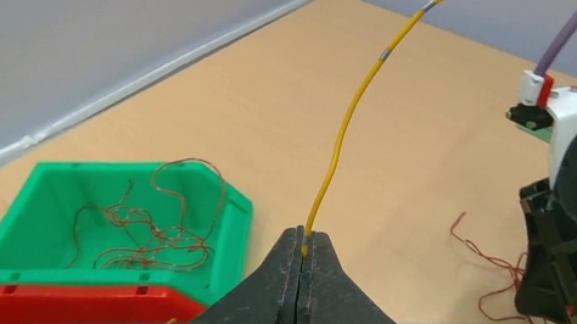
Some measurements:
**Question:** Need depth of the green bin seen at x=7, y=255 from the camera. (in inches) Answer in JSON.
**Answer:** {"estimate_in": 14}

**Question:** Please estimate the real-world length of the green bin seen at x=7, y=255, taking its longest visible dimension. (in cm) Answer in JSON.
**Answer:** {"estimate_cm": 19}

